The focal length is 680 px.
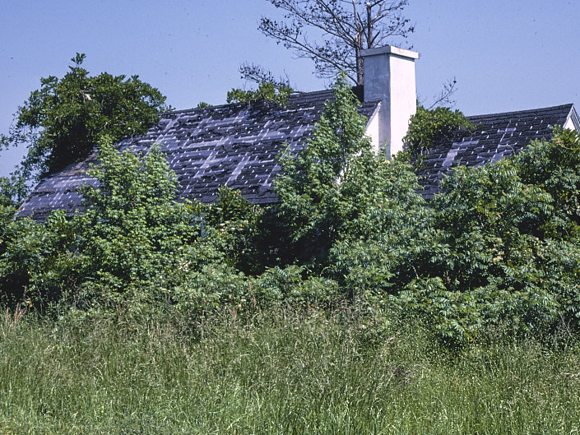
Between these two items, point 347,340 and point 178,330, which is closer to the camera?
point 347,340

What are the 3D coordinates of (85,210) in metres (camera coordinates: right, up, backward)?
(-3.53, 0.11, -11.87)

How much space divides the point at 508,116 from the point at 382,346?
31.2 ft

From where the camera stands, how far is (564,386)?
5.61 metres

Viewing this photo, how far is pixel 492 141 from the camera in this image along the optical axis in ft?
44.5

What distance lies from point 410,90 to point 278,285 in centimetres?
789

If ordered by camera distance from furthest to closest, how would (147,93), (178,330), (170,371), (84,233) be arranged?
1. (147,93)
2. (84,233)
3. (178,330)
4. (170,371)

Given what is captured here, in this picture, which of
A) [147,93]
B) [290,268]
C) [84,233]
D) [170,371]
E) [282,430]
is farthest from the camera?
[147,93]

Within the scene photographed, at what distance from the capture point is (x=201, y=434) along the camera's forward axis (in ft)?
16.5

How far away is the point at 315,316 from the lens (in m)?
6.92

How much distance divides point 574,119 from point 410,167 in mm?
6377

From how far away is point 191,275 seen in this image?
9.45m

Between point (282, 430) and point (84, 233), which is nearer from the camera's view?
point (282, 430)

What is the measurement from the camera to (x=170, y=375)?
6132 millimetres

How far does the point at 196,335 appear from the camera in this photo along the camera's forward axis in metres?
7.20

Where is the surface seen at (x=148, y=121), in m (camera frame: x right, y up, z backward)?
(-3.58, 2.44, -17.33)

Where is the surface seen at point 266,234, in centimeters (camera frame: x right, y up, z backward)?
(-36, -27, -1077)

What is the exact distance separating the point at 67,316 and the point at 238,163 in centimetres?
568

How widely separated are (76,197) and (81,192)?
3.25m

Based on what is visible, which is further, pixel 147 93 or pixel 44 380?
pixel 147 93

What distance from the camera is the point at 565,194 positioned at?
8.88 metres

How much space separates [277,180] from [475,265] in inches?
140

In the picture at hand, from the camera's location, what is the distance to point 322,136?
10.3 m
